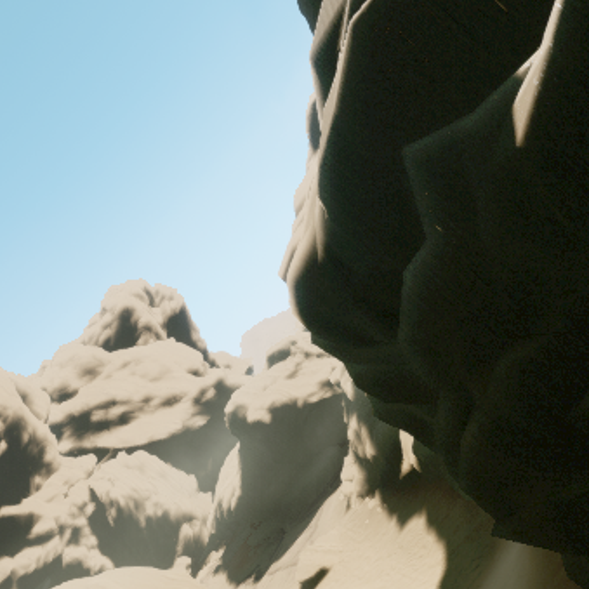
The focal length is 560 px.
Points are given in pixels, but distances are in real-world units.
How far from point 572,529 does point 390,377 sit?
424cm

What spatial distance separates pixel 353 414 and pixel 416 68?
3525cm

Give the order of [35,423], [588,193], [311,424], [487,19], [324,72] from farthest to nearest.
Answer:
[35,423] > [311,424] > [324,72] > [487,19] > [588,193]

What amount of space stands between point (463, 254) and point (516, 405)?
1.07 meters

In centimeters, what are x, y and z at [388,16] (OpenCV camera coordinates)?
(66, -191, 385)

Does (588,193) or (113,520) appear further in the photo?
(113,520)

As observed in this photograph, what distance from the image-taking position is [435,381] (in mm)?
4366

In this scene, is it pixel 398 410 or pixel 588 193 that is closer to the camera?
pixel 588 193

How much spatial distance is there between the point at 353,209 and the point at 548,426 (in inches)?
95.6

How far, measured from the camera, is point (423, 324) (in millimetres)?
4109

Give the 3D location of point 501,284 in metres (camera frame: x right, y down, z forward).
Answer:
(1.41, -0.07, 3.67)

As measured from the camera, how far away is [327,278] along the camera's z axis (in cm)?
590

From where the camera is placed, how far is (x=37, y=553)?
194 feet

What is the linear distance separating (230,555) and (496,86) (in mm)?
57431

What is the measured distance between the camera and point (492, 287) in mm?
3708

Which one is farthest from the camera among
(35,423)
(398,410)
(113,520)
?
(35,423)

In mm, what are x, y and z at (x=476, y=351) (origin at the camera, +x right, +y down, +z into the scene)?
(1324, 417, 3908)

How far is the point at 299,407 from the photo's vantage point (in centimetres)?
4966

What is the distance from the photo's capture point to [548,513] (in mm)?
3886

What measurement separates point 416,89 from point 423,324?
1.69 m

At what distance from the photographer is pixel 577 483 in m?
3.66

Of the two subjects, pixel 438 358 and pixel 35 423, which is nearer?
pixel 438 358

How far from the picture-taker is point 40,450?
228 feet
